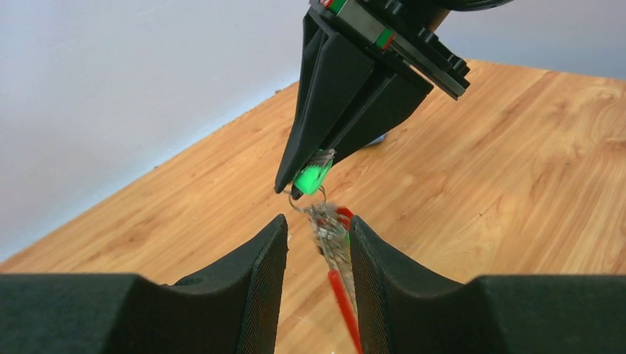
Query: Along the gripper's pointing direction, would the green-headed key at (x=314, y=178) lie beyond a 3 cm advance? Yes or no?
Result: No.
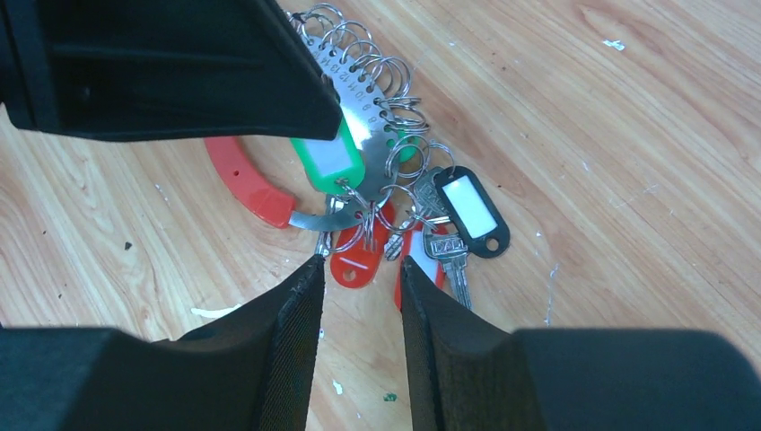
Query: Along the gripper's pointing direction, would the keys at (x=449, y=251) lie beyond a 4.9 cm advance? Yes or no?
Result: No.
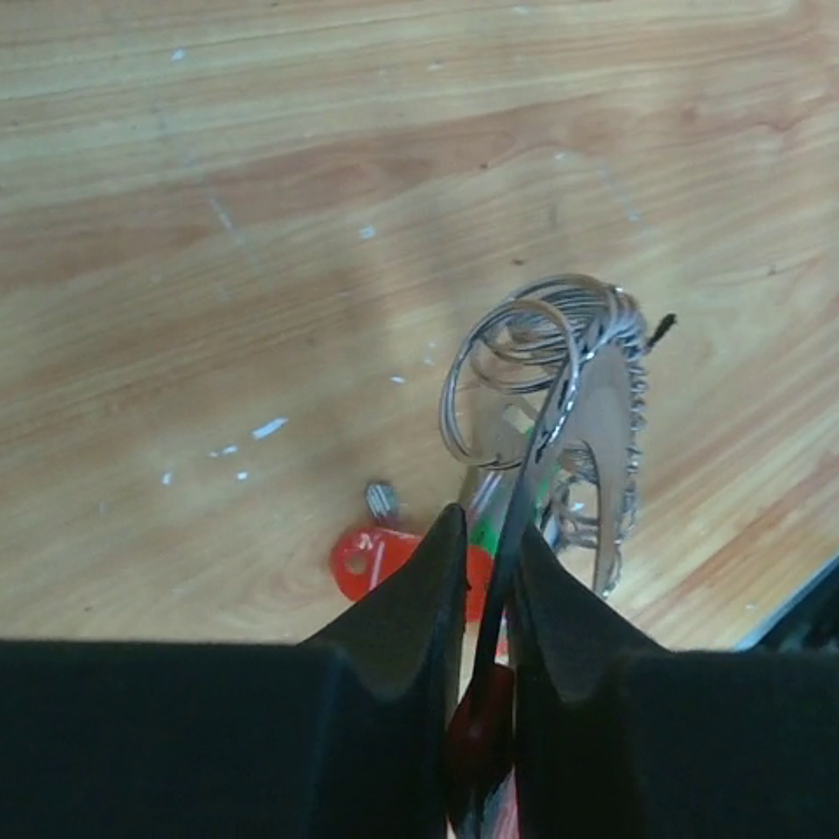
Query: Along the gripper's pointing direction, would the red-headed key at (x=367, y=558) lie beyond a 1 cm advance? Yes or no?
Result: Yes.
